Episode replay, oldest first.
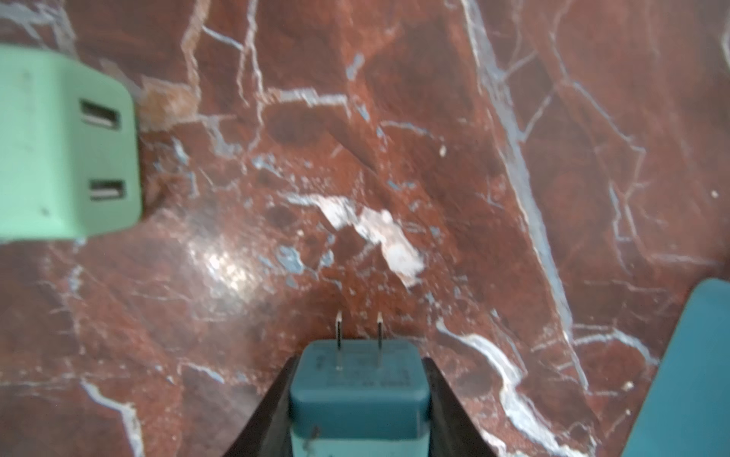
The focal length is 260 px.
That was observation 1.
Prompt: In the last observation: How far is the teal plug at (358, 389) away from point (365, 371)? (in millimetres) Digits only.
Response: 7

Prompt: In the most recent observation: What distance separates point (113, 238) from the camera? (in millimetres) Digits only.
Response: 85

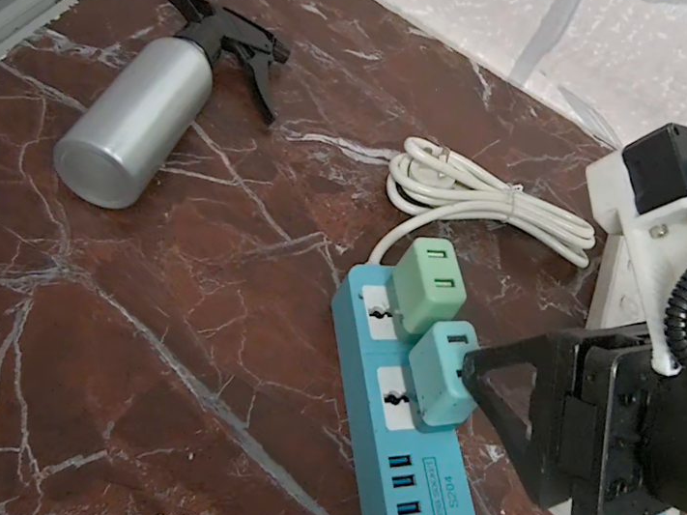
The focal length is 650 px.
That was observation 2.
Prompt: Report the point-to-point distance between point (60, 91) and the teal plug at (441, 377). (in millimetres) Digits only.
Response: 294

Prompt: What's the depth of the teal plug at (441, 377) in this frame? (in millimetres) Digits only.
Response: 330

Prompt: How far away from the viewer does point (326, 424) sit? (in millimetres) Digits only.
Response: 378

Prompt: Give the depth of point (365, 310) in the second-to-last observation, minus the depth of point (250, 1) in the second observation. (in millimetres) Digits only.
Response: -458

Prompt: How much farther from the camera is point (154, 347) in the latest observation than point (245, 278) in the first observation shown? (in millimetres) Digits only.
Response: 281

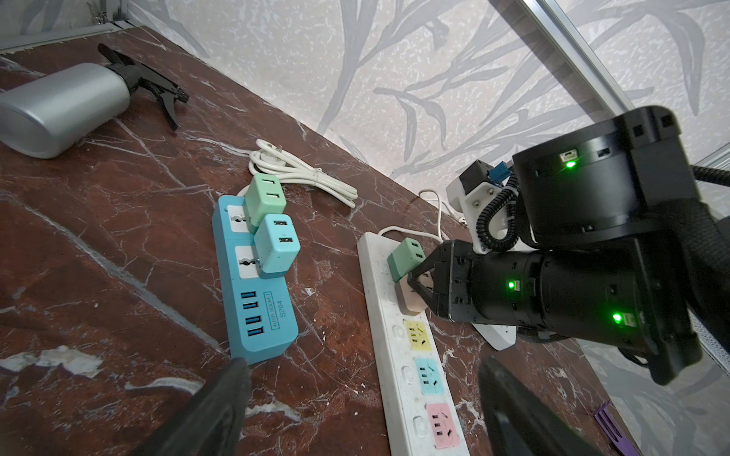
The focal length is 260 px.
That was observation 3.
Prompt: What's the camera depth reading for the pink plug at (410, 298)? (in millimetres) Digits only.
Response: 317

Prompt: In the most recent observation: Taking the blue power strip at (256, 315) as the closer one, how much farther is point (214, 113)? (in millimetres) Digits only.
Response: 181

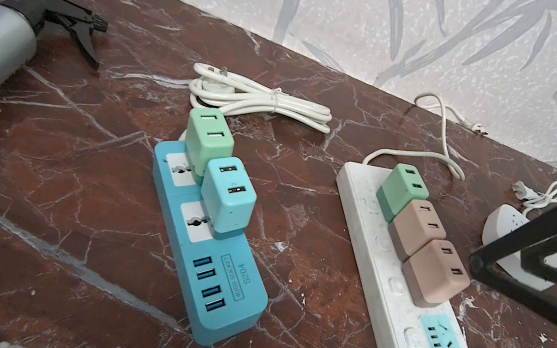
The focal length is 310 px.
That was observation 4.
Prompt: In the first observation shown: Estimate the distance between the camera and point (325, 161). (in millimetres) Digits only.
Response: 88

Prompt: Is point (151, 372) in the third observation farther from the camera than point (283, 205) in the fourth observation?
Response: no

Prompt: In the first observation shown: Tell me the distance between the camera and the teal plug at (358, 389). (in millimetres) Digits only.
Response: 71

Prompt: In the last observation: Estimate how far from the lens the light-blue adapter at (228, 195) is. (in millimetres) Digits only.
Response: 219

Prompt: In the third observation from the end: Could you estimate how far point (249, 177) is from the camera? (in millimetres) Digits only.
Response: 453

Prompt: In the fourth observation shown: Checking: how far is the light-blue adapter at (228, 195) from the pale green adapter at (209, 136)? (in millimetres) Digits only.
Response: 52

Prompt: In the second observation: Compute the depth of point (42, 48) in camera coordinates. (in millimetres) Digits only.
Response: 454

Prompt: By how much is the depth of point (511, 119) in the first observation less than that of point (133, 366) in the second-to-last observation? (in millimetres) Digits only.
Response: 89

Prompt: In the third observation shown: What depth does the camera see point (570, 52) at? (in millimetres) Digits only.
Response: 466

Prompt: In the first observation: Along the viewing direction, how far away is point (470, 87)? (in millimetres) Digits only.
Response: 89

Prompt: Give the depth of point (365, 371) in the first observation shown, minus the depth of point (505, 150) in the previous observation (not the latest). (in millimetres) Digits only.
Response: -546

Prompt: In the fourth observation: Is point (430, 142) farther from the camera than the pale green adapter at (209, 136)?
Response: yes

